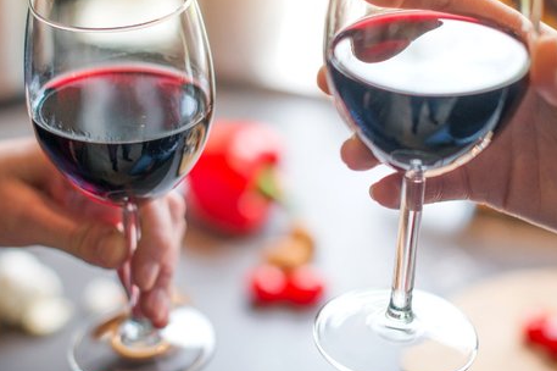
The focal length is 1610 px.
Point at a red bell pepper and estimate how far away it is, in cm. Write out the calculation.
Position in the image: (235, 177)
Opposite edges: (219, 231), (254, 121)
Apparent size = sqrt((254 - 219)^2 + (231 - 121)^2) = 115 px
Physical size: about 7.4 cm
Depth = focal length * physical size / apparent size = 1610 * 7.4 / 115 = 103.6 cm
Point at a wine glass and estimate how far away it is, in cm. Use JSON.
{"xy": [423, 97], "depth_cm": 65.0}
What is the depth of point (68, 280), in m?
0.98
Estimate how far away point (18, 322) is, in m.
0.93
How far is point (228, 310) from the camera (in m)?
0.95
